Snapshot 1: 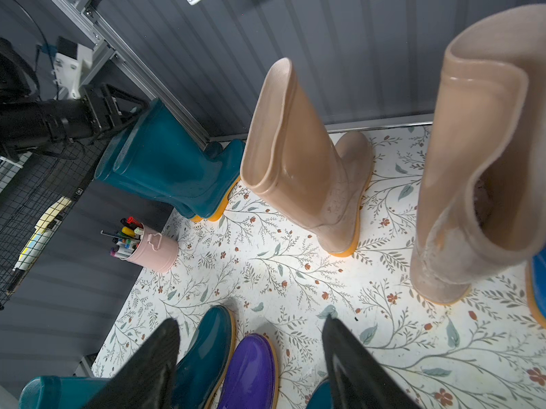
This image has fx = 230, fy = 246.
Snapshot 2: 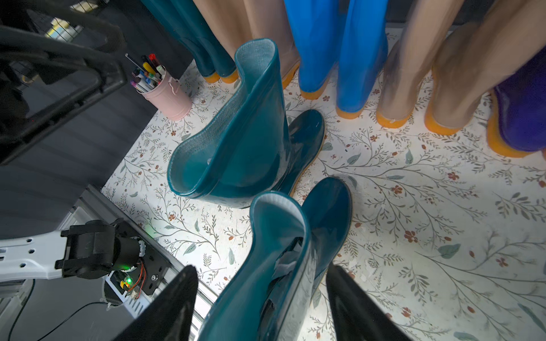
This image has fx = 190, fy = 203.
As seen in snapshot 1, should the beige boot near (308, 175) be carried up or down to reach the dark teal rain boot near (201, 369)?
down
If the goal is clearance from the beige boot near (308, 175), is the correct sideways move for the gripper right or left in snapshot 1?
left
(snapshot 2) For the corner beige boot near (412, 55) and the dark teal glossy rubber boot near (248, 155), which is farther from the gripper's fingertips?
the corner beige boot
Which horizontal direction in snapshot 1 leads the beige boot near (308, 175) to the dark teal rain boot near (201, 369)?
left
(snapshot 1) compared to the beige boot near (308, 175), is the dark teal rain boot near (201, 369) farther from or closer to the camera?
farther
